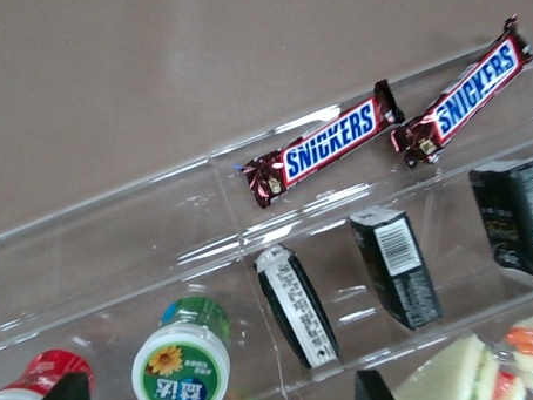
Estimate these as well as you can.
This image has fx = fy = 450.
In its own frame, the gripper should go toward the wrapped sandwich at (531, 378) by 17.4 centimeters to the right and 5.6 centimeters down.
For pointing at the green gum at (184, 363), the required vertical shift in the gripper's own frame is down.
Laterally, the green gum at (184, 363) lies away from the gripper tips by 3.1 centimeters to the left.
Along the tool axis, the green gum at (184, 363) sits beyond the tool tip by 9.6 centimeters.
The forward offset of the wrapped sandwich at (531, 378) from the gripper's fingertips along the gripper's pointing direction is 10.8 centimeters.
